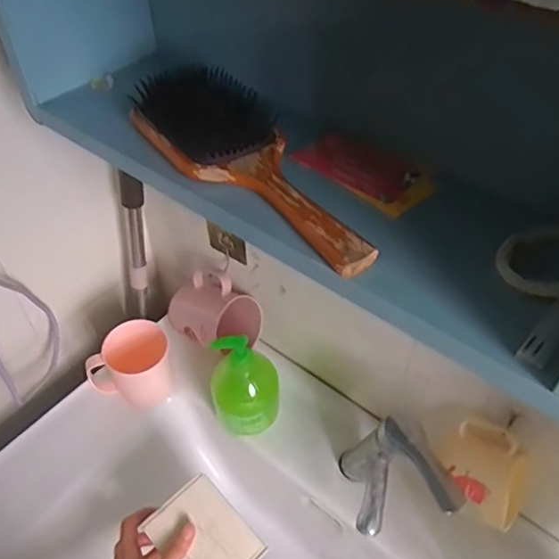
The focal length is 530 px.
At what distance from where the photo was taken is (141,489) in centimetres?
70.5

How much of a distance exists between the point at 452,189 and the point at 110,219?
484 mm

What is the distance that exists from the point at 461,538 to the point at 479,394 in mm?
192

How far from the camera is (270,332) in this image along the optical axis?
732mm

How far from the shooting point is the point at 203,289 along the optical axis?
732mm

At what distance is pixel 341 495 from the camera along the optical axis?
2.161 ft

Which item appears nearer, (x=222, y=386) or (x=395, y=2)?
(x=395, y=2)

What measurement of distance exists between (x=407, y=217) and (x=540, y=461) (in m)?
0.307

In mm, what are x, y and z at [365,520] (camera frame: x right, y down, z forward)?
(89, 247, 547)

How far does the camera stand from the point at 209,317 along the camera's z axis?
2.412ft

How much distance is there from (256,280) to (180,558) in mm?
325

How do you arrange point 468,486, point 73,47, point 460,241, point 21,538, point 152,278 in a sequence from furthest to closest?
point 152,278 → point 21,538 → point 468,486 → point 73,47 → point 460,241

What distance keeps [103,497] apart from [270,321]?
12.18 inches

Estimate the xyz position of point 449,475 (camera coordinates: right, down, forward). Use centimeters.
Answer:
(16.9, 19.5, 53.0)

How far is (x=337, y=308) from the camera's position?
62.6 centimetres

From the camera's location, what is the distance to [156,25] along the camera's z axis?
1.663 feet

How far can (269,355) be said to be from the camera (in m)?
0.750

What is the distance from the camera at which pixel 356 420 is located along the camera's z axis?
2.387ft

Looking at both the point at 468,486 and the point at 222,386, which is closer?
the point at 468,486

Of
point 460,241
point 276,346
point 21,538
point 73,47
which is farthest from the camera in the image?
point 276,346

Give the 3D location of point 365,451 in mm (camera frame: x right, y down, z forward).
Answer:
(98, 194, 602)

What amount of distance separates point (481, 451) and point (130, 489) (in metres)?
0.444

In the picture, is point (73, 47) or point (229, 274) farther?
point (229, 274)
